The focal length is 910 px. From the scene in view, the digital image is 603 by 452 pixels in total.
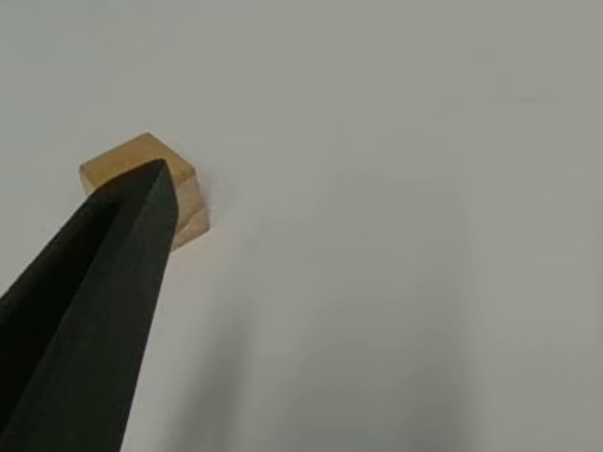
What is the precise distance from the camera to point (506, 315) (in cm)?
24.8

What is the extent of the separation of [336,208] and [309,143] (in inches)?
1.43

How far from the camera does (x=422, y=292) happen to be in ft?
0.851

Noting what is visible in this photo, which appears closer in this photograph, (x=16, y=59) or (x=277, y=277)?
(x=277, y=277)

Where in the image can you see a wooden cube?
[137,153]

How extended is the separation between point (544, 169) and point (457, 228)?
0.041 m

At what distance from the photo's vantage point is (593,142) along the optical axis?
0.300 metres

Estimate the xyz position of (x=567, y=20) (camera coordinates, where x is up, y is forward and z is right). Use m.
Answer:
(0.085, 0.361, 0.110)

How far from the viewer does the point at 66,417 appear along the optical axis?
0.089 metres

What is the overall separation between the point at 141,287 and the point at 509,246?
6.86 inches

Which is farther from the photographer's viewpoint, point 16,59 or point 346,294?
point 16,59

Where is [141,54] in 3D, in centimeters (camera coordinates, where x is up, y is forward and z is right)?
(6.9, 38.2, -6.2)

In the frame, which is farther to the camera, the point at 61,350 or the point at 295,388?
the point at 295,388

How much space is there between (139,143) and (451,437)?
132 millimetres

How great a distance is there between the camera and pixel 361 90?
1.123 feet

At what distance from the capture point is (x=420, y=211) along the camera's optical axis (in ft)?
0.938

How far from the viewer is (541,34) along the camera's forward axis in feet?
1.169

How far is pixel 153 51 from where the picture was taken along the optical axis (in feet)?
1.256
